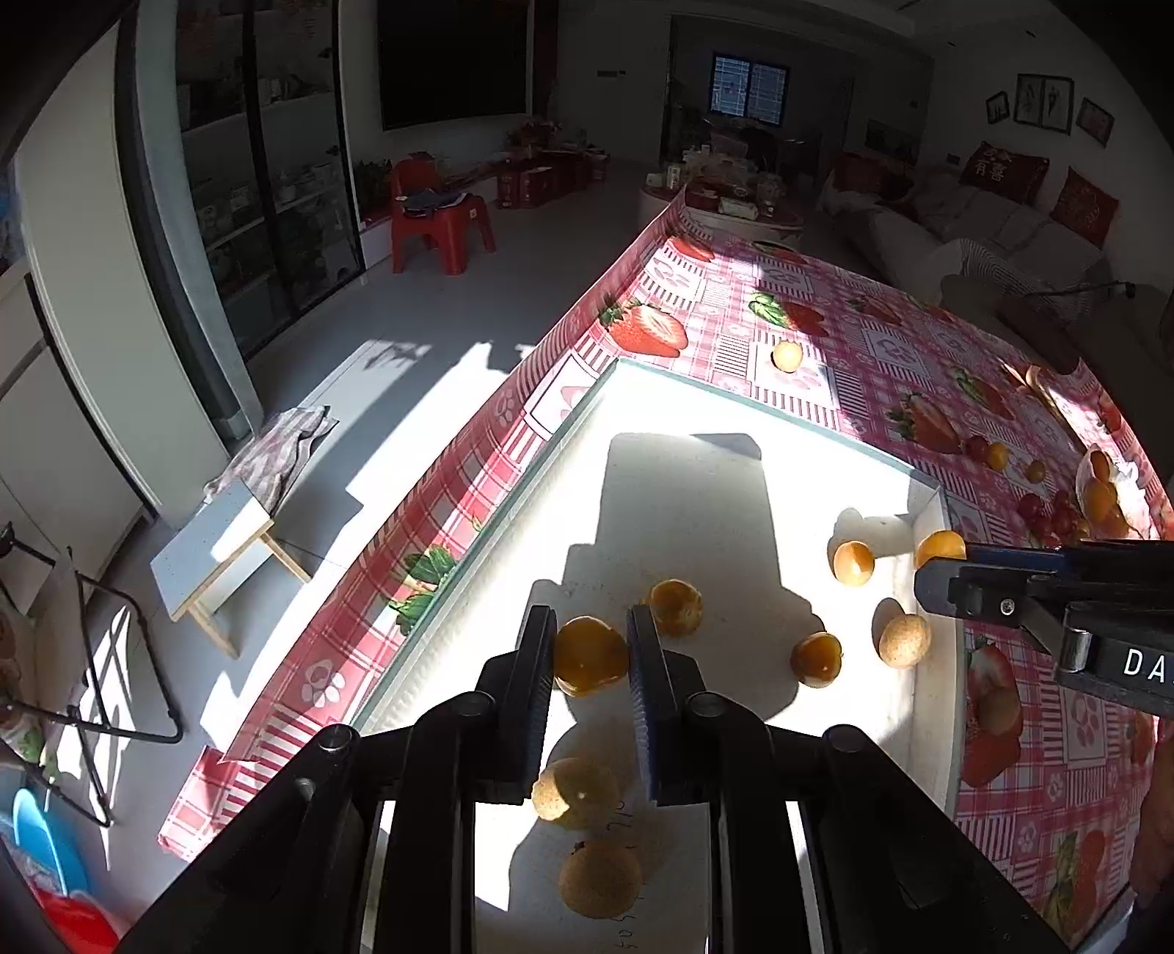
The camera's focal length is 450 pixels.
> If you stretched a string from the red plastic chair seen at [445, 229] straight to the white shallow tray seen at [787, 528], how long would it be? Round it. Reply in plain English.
193 centimetres
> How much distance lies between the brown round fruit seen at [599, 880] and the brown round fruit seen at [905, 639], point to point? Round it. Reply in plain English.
About 15 centimetres apart.
